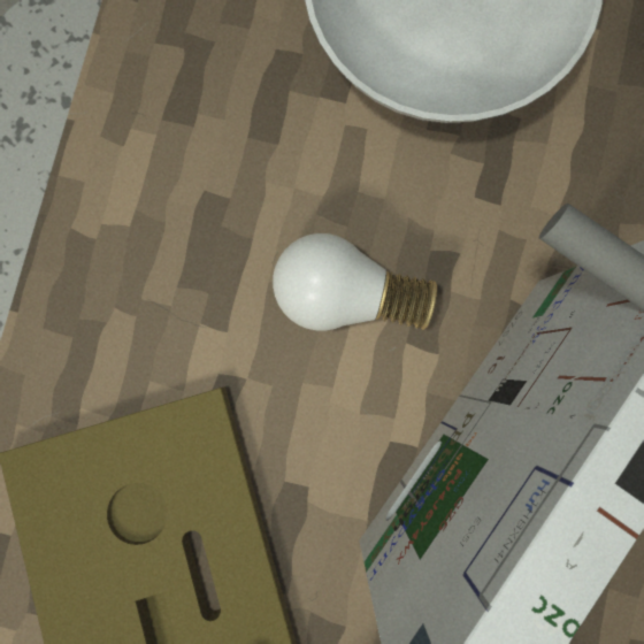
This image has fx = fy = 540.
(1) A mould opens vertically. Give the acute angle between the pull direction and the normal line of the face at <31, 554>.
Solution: Approx. 0 deg.
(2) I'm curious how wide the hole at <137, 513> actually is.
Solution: Approx. 0.031 m.
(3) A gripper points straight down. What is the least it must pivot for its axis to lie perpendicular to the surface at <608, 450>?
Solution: Approx. 0 deg.
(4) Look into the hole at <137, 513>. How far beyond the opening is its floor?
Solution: Approx. 0.005 m.
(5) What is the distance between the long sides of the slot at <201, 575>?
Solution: Approx. 0.010 m.
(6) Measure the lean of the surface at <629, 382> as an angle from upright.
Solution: Approx. 0 deg.
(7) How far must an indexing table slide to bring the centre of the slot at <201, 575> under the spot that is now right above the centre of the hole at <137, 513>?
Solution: Approx. 0.045 m.
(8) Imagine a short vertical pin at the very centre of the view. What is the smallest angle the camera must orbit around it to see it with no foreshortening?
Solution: Approx. 85 deg.
